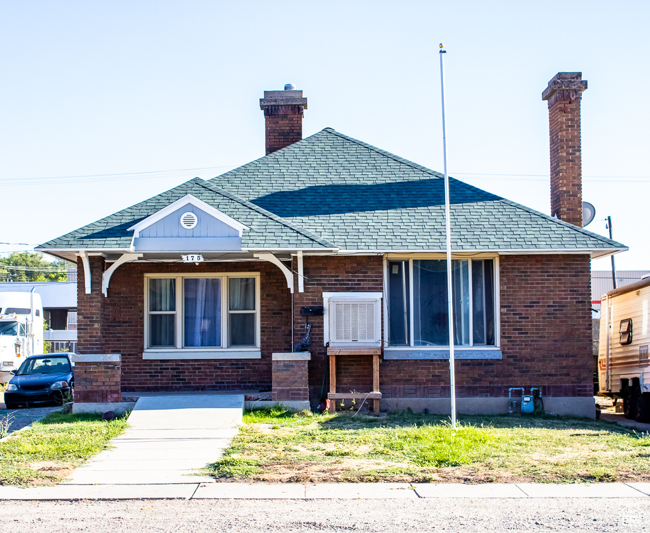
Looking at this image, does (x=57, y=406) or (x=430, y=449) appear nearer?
(x=430, y=449)

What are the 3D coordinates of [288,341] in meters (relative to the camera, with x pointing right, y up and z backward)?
(-0.71, -1.47, -14.51)

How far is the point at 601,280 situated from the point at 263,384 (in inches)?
2078

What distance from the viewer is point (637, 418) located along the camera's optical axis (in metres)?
14.1

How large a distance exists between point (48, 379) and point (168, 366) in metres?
5.47

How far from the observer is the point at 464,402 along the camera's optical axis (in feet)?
45.0

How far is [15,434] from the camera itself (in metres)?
11.4

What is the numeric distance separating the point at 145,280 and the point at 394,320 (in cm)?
490

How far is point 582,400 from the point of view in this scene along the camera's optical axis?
13.8 metres

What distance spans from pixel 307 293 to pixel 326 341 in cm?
96

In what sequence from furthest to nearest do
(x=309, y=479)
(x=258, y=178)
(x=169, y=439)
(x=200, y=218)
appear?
(x=258, y=178) → (x=200, y=218) → (x=169, y=439) → (x=309, y=479)

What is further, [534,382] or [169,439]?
[534,382]

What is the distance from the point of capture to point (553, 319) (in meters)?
13.9

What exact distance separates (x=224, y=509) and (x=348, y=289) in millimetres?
6974

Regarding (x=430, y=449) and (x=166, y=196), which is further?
(x=166, y=196)

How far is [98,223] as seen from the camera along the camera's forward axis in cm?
1333

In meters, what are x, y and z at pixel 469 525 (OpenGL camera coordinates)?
(1.27, -2.29, -6.58)

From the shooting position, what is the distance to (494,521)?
6711 mm

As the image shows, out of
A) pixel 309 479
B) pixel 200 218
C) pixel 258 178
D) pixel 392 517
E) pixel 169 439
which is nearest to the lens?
pixel 392 517

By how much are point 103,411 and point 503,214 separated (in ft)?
27.5

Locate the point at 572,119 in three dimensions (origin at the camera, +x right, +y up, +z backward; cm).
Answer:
(531, 317, -1597)

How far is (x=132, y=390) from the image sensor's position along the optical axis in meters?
14.4

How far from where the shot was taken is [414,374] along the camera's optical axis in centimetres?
1381
